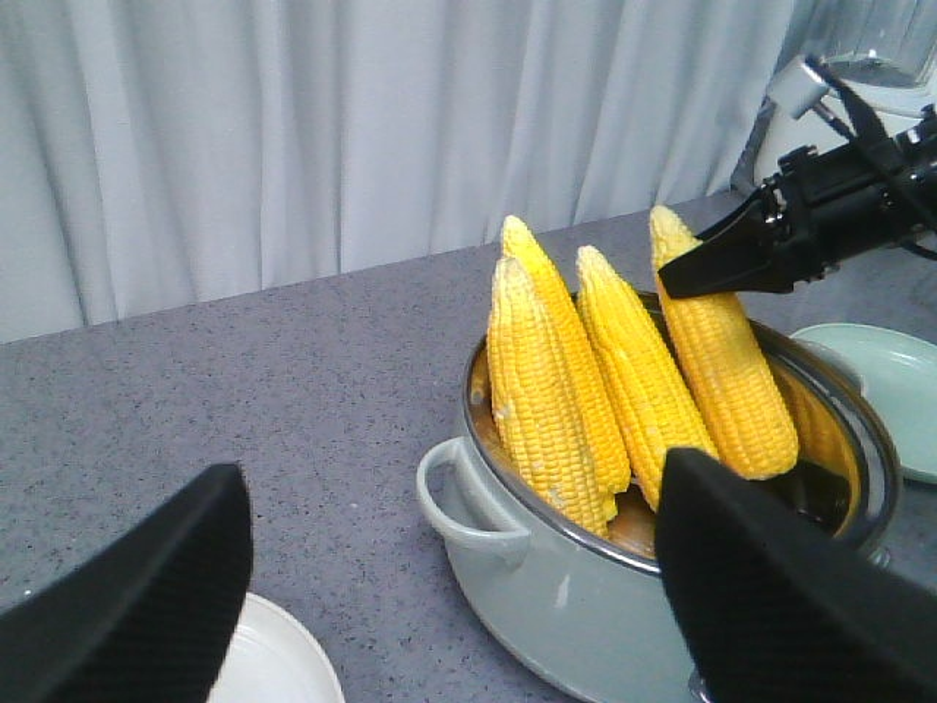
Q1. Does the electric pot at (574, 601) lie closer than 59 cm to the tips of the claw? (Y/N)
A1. Y.

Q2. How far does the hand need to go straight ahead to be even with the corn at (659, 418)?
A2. 290 mm.

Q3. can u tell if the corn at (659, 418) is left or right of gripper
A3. Right.

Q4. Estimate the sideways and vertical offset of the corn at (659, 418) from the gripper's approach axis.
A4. Right 131 mm, down 147 mm.

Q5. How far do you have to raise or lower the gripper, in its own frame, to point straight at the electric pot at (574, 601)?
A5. Down 183 mm.

